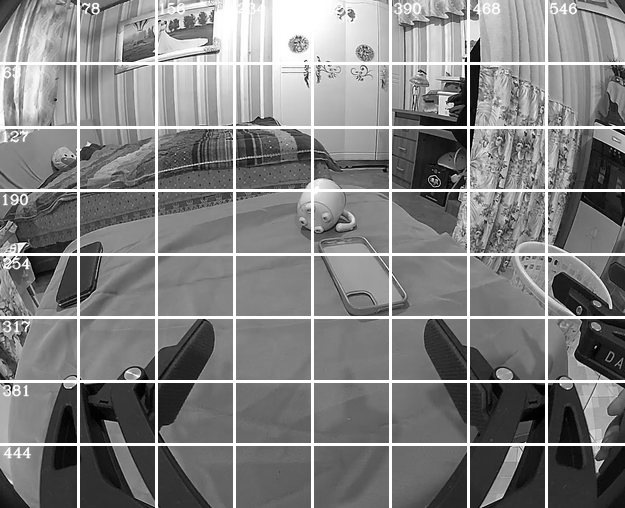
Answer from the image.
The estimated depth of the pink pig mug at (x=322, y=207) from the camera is 40.2 centimetres.
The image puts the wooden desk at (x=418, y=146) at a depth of 196.2 centimetres.
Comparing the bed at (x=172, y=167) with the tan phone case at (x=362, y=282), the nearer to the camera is the tan phone case.
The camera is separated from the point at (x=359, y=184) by 231.6 centimetres.
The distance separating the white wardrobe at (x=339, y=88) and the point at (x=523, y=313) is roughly 277.0 centimetres.
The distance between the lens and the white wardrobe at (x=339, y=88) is 232.3 centimetres.
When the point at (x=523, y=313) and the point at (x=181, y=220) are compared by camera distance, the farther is the point at (x=181, y=220).
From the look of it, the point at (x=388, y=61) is 227.0 centimetres from the camera.
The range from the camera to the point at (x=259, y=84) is 255.8 centimetres.
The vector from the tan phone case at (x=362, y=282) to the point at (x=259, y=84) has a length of 312.9 centimetres.
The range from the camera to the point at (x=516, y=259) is 34.1 centimetres.
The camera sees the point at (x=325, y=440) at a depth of 15.7 centimetres.
